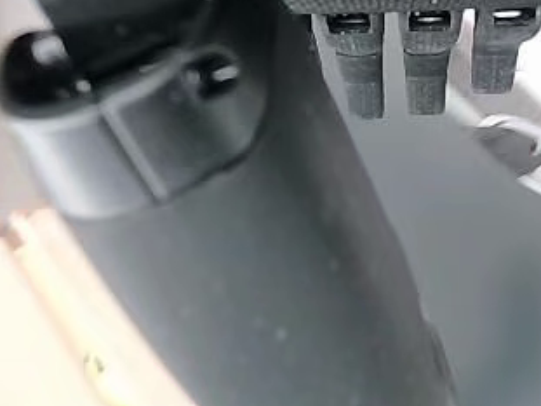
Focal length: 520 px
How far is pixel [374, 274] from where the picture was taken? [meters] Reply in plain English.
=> The depth is 0.075 m.
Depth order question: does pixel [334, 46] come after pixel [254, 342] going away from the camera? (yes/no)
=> yes
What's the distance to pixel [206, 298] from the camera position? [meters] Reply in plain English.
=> Estimated at 0.066 m.
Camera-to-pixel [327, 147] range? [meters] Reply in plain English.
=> Depth: 0.066 m.
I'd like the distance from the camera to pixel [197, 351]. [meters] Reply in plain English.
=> Pixel [197, 351] sits about 0.071 m away.
